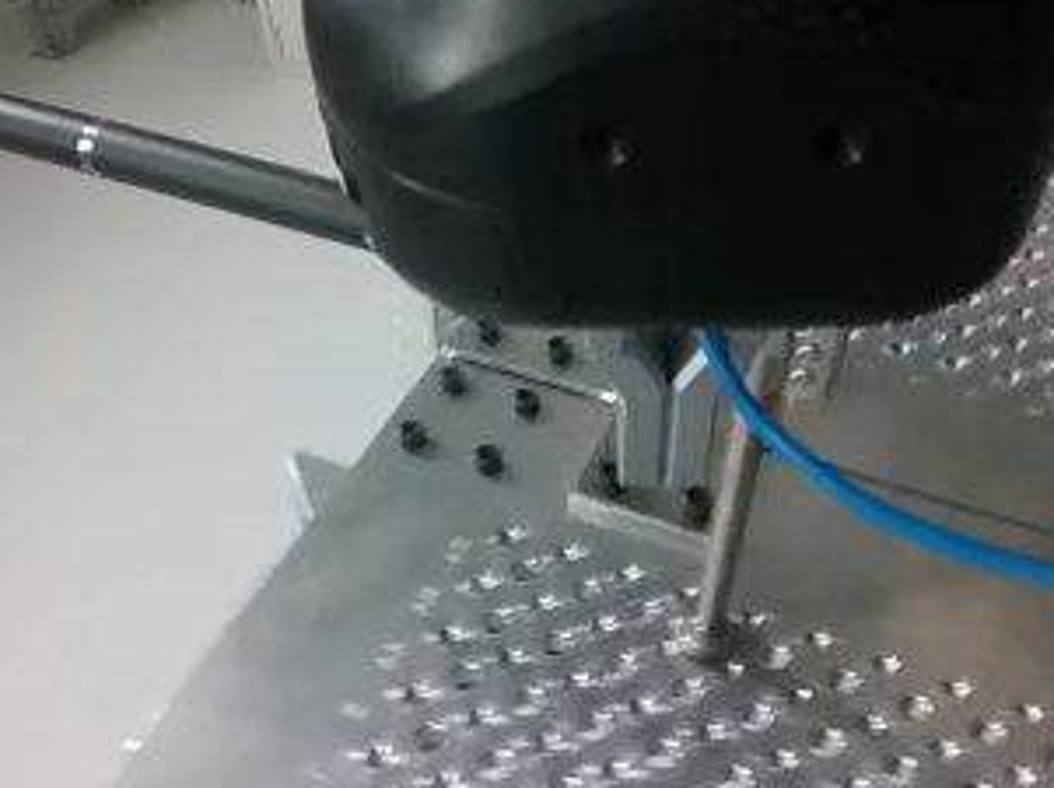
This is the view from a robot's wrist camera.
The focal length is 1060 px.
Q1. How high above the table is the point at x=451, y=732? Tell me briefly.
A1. Relative to the table, the height of the point at x=451, y=732 is 0 millimeters.

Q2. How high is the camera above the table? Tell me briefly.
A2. The camera is 272 millimeters above the table.

